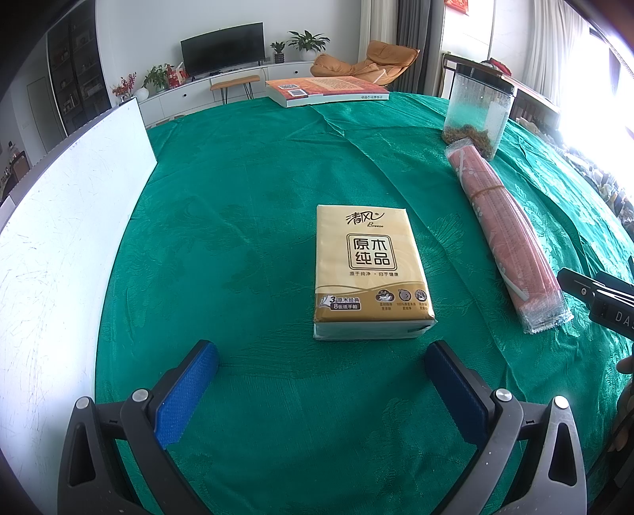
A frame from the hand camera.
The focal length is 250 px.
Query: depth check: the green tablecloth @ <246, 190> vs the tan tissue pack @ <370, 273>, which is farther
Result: the green tablecloth
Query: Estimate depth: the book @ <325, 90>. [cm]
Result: ~33.6 cm
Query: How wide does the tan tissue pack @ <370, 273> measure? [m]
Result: ~0.051 m
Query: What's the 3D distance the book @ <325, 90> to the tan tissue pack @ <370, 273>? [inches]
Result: ~15.3 in
